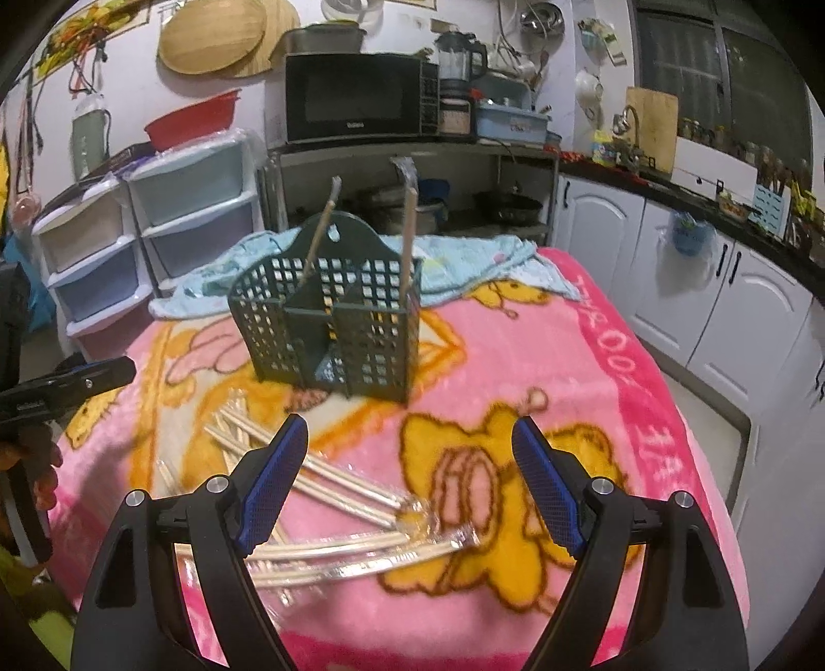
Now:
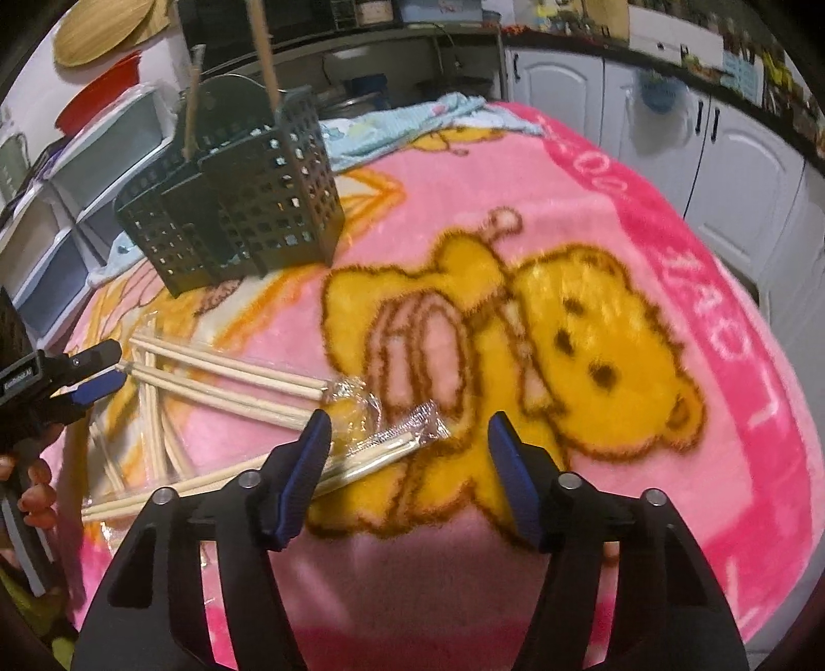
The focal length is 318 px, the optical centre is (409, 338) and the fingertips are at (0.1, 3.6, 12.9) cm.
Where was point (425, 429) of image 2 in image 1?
[465, 538]
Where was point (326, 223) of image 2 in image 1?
[410, 374]
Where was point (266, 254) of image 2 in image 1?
[357, 385]
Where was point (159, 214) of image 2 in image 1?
[275, 323]
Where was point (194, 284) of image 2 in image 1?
[281, 378]
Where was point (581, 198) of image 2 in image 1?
[595, 382]
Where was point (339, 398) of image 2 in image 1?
[412, 510]
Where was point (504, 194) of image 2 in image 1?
[540, 369]
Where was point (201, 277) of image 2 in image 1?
[291, 377]
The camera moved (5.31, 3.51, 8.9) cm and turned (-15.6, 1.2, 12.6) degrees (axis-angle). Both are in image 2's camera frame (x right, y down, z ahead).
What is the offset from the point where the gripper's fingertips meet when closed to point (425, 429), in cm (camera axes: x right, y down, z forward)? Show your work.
In image 1: (465, 538)
Lens distortion: too large to triangulate
Depth ≈ 13.5 cm
Right of the camera = (x − centre x) × depth ÷ focal length = (425 − 409) × 13.5 ÷ 318 = 0.7 cm
Down from the camera = (y − centre y) × depth ÷ focal length = (429 − 338) × 13.5 ÷ 318 = 3.9 cm
From the fingertips = (right, down, depth) − fingertips = (0.7, 3.9, 13.5) − (0.1, 3.6, 12.9) = (0.6, 0.3, 0.6) cm
Is that point where the fingertips would close? yes
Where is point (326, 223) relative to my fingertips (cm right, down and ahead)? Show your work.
In image 1: (410, 374)
Lens distortion: too large to triangulate
Depth ≈ 21.2 cm
Right of the camera ≈ -5.9 cm
Down from the camera ≈ -8.3 cm
From the fingertips = (right, down, depth) − fingertips = (-5.9, -8.3, 21.2) − (0.1, 3.6, 12.9) = (-6.0, -11.9, 8.3) cm
Is that point where the fingertips would close? no
